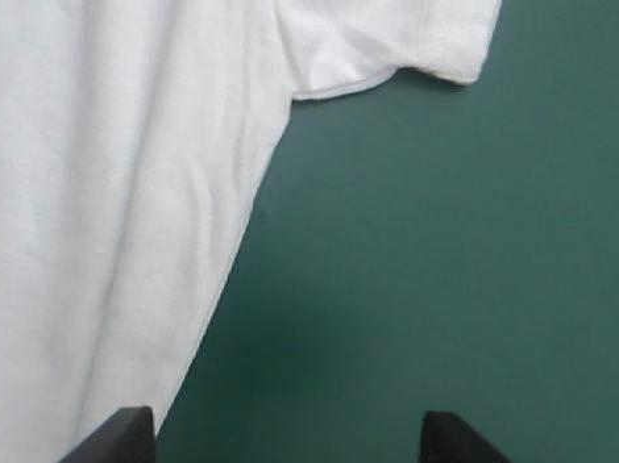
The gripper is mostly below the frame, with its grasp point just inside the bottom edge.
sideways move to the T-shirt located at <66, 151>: left 7 cm
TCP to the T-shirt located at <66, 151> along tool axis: 10 cm
